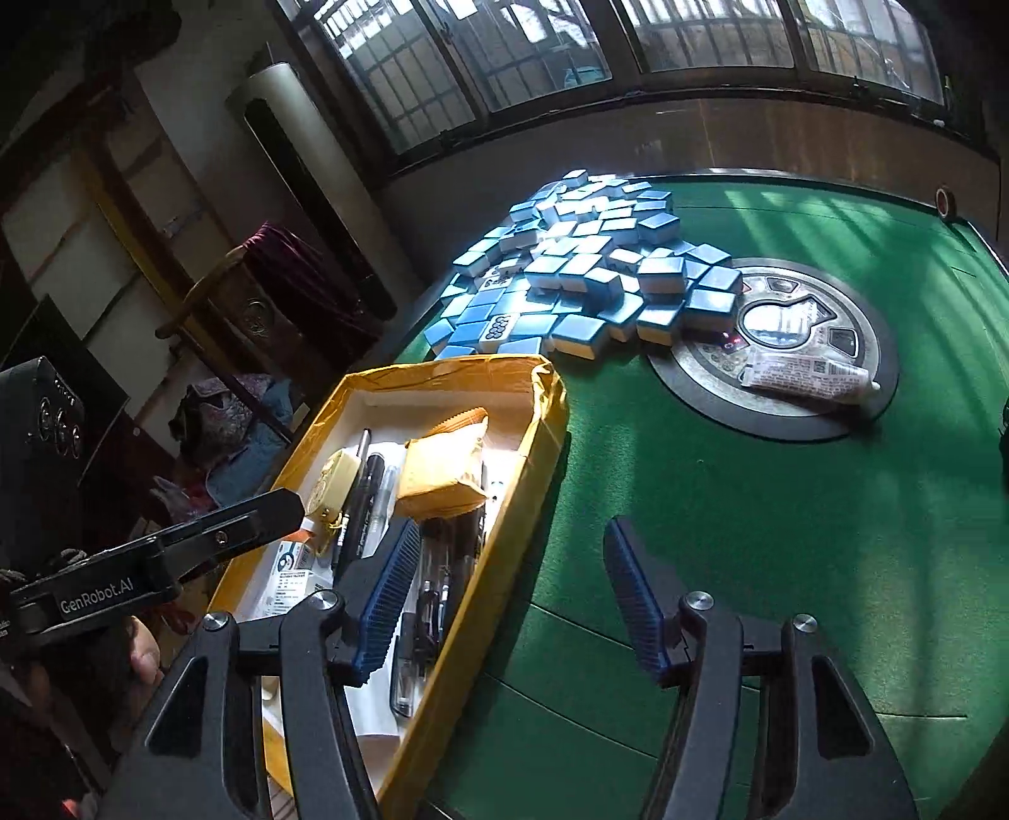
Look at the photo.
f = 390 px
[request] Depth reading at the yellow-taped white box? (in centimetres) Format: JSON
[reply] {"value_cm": 21.8}
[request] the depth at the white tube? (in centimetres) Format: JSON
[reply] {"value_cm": 20.2}
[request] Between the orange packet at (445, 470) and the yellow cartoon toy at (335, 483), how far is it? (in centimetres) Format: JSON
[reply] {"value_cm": 11.4}
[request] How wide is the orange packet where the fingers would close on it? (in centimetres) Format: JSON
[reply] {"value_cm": 5.1}
